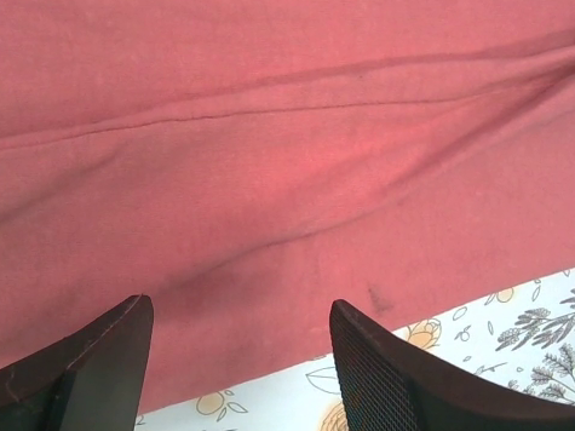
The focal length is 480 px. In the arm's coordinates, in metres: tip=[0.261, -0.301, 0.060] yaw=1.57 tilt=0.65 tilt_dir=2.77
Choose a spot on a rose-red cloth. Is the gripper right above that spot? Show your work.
Rose-red cloth: at (246, 142)
Where the gripper would land: (210, 270)
Gap right in the picture ≈ 0.014 m
Gap up in the picture ≈ 0.049 m
Picture right, in the arm's axes = (cos(yaw), sin(yaw)) = (cos(1.57), sin(1.57)) = (0.001, 1.000)
Picture up, in the arm's axes = (-sin(yaw), cos(yaw)) = (-1.000, 0.001)
Move = gap right × picture right + gap up × picture up = 0.014 × (0.001, 1.000) + 0.049 × (-1.000, 0.001) = (-0.049, 0.014) m
Goal = tip + move = (0.261, -0.301) + (-0.049, 0.014) = (0.212, -0.287) m
Distance to move = √((-0.049)² + 0.014²) = 0.051 m
Lined up (within 0.02 m)? 0.051 ≥ 0.02, so no
